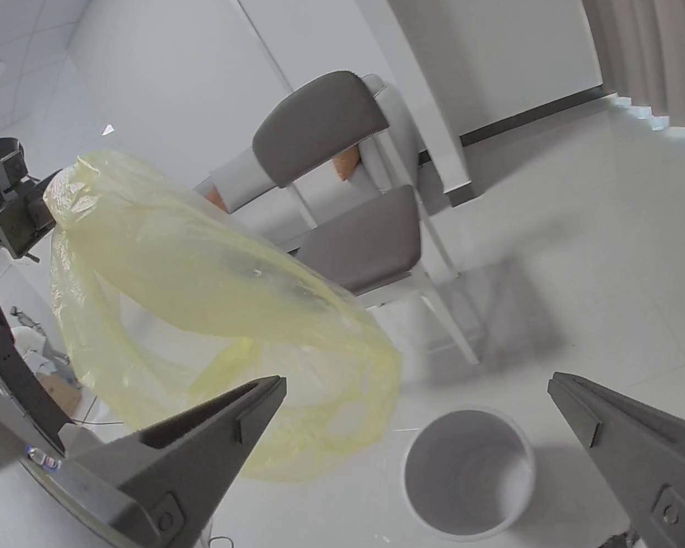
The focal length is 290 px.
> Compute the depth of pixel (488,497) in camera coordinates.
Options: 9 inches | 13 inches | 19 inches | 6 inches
19 inches
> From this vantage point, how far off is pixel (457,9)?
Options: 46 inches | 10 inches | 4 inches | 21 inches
46 inches
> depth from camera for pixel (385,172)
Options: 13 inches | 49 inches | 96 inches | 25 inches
49 inches
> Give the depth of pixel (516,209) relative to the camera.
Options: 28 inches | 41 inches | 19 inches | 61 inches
41 inches
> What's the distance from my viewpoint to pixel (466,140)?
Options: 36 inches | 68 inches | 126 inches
68 inches
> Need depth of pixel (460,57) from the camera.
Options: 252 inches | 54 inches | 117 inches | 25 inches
54 inches
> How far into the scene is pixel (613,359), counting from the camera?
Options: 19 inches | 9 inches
19 inches
